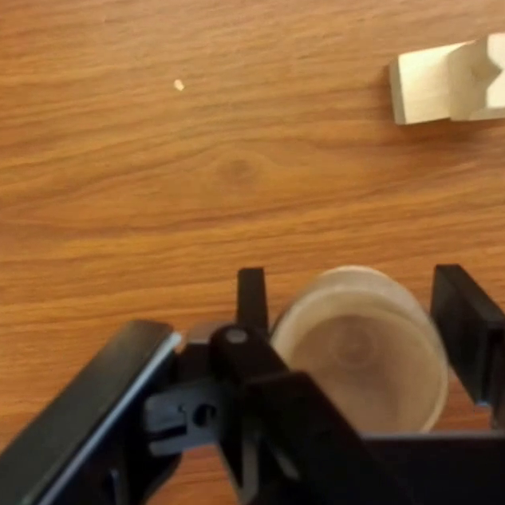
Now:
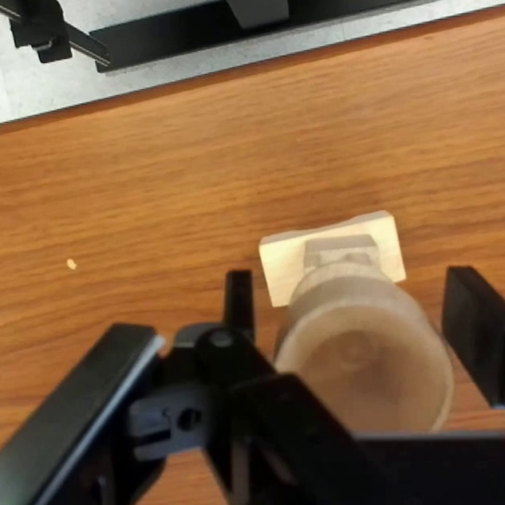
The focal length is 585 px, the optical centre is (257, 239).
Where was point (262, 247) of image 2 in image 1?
[402, 57]
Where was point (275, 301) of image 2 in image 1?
[407, 118]
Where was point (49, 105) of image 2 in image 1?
hidden
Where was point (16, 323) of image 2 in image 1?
[115, 147]
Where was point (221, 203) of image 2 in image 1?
[347, 24]
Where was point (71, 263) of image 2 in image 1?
[178, 84]
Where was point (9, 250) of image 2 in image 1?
[113, 65]
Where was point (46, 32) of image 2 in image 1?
out of view
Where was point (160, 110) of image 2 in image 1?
out of view
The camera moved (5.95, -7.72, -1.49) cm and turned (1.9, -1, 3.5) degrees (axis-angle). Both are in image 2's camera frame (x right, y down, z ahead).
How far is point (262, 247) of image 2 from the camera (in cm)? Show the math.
Same point in image 1: (402, 57)
Lens distortion: small
Without the rotation = (402, 57) rotated by (-1.9, 1, -3.5) degrees = (401, 69)
Disparity in y = 69 - 247 = -178 px
Pixels from centre = 69 - 239 = -170 px
Depth = (focal length * move down - pixels from centre * move ahead) / disparity = (585 * (-7.72) - (-170) * (-1.49)) / (-178) = (-4516.2 - 253.3) / (-178) = -4769.5 / (-178) = 26.8 cm
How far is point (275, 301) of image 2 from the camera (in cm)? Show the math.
Same point in image 1: (407, 118)
Lens distortion: small
Without the rotation = (407, 118) rotated by (-1.9, 1, -3.5) degrees = (410, 128)
Disparity in y = 128 - 301 = -173 px
Pixels from centre = 128 - 239 = -111 px
Depth = (focal length * move down - pixels from centre * move ahead) / disparity = (585 * (-7.72) - (-111) * (-1.49)) / (-173) = (-4516.2 - 165.39) / (-173) = -4681.59 / (-173) = 27.1 cm
